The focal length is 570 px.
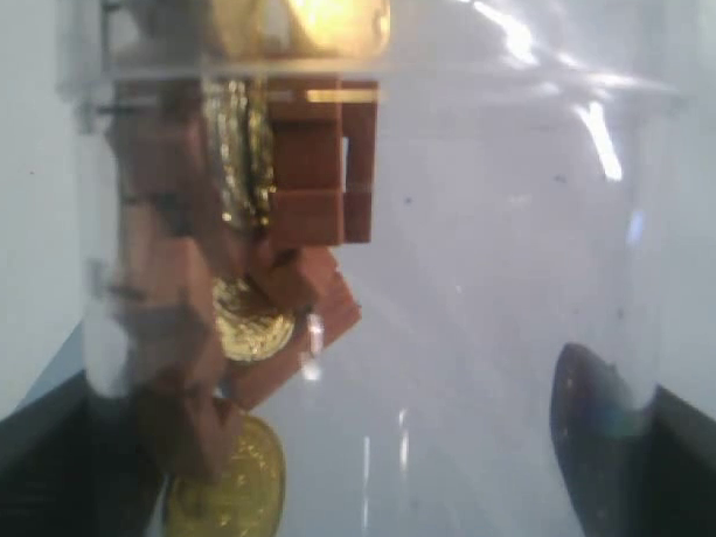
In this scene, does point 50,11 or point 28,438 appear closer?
point 28,438

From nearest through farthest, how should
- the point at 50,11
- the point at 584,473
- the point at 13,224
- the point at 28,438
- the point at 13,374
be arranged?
the point at 28,438, the point at 584,473, the point at 50,11, the point at 13,224, the point at 13,374

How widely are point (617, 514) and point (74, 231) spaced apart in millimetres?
372

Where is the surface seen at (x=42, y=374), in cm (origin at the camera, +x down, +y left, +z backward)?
(7.8, 23.4, -43.6)

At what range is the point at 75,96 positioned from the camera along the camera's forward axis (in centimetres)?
31.8

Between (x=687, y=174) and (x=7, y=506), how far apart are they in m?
0.533

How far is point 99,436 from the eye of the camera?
0.283 feet

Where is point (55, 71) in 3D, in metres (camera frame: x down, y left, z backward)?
(-0.103, 0.158, -0.299)

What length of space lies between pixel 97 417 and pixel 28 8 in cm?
26.0

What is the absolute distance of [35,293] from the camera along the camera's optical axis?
38.3 centimetres

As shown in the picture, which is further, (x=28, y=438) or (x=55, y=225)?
(x=55, y=225)

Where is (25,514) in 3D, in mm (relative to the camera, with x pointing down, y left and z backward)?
(28, 38, -67)

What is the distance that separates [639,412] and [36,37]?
308 millimetres

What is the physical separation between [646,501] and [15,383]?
43.9 cm

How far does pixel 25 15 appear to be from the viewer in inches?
10.58

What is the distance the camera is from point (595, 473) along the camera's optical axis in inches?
4.15

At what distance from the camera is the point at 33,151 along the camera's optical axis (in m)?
0.317

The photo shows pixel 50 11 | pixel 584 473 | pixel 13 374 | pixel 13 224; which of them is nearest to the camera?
pixel 584 473

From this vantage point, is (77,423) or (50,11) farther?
(50,11)

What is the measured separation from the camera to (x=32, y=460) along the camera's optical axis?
2.90 inches

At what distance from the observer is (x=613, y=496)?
0.315 ft

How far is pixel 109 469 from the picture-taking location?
0.293 feet

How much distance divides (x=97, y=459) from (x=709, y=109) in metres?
0.552
